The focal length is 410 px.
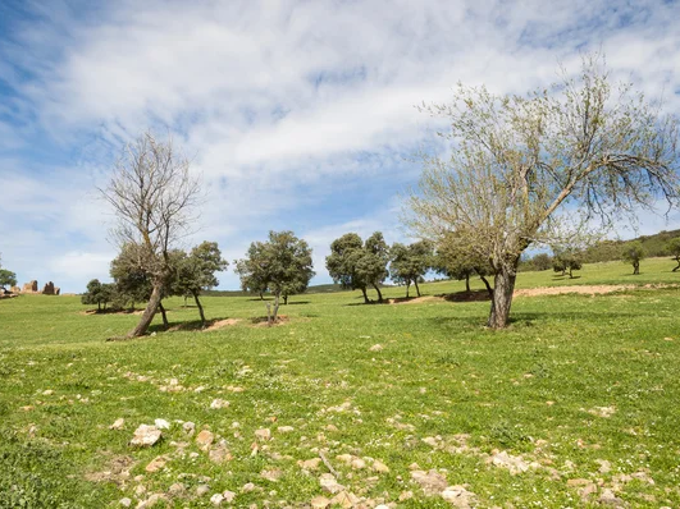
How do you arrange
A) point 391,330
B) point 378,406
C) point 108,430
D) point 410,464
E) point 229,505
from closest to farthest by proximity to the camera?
point 229,505 → point 410,464 → point 108,430 → point 378,406 → point 391,330

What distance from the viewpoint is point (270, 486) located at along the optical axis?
7.18m

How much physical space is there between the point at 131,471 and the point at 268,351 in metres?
12.0

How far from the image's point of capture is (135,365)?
54.8 ft

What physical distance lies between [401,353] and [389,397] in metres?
5.98

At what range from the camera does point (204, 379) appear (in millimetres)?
14311

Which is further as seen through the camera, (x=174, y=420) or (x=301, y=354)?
(x=301, y=354)

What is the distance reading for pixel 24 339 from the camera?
3639 cm

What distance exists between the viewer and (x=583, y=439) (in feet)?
29.6

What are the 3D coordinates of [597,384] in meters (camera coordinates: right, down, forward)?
(7.94, 4.02, 12.77)

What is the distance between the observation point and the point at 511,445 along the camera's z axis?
876cm

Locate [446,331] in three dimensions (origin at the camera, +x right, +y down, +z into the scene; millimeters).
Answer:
(6289, 4604, 24440)

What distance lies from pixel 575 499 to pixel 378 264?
6267 centimetres

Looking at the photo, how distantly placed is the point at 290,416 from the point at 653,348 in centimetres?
1513

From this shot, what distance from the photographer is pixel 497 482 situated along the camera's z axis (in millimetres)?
7251

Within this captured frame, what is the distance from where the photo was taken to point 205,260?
136 feet

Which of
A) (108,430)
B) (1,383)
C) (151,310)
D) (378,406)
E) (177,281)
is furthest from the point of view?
(177,281)

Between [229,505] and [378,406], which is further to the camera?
[378,406]

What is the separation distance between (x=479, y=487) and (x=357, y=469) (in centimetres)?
219

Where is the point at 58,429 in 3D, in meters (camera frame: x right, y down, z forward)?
(-6.47, 4.02, 9.39)

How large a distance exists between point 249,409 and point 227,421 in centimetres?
95

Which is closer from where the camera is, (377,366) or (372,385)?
(372,385)

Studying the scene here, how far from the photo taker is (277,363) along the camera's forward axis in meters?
16.7
